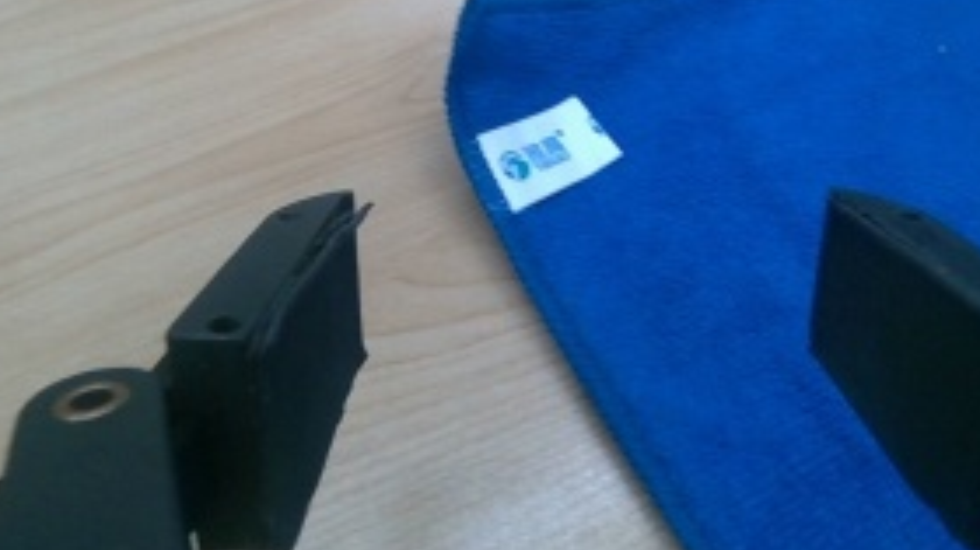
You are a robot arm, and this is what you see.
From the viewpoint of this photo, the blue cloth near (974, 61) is 22 centimeters away.
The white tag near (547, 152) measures 2 centimeters across.
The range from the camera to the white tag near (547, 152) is 19 centimeters.
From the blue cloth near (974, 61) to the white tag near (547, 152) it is 13 centimeters.
